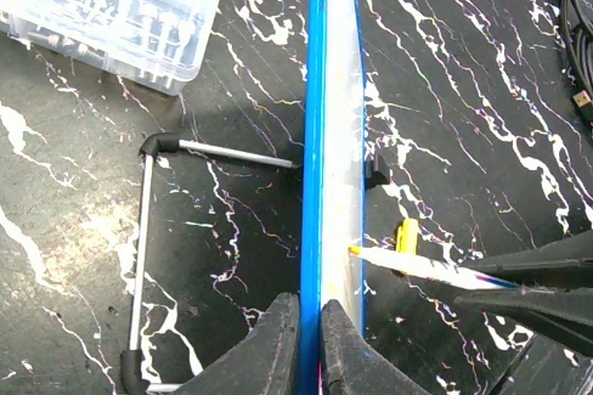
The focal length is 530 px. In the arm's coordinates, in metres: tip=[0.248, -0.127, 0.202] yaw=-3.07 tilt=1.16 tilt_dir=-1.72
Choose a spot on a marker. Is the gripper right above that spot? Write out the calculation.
Marker: at (441, 272)
Where the gripper would land: (168, 335)
Gap right in the picture ≈ 0.108 m
Gap up in the picture ≈ 0.028 m
Picture right, in the arm's axes = (cos(yaw), sin(yaw)) = (cos(-3.07), sin(-3.07)) = (-0.997, -0.072)
Picture up, in the arm's axes = (-sin(yaw), cos(yaw)) = (0.072, -0.997)
Move = gap right × picture right + gap up × picture up = 0.108 × (-0.997, -0.072) + 0.028 × (0.072, -0.997) = (-0.106, -0.036) m
New position = tip + move = (0.248, -0.127) + (-0.106, -0.036) = (0.142, -0.163) m
Length of the move = √((-0.106)² + (-0.036)²) = 0.112 m
Lined up (within 0.02 m)? 0.112 ≥ 0.02, so no
